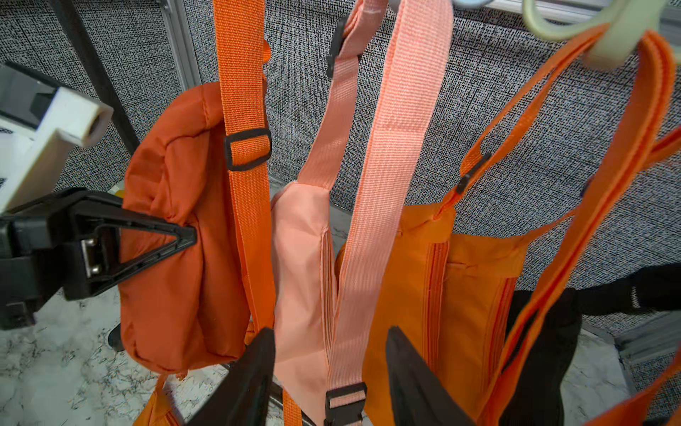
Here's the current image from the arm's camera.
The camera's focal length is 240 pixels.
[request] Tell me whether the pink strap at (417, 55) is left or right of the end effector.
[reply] right
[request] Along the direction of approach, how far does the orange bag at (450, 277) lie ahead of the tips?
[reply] 11.6 cm
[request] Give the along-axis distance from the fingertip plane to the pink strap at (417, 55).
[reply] 6.7 cm
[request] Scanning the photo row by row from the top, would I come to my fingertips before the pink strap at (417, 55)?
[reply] no
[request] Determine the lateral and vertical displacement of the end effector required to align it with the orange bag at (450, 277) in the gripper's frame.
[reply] 11.2 cm right / 7.1 cm down
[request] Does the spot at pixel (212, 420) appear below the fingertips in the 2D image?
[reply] yes
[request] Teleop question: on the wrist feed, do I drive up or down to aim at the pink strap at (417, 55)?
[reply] up
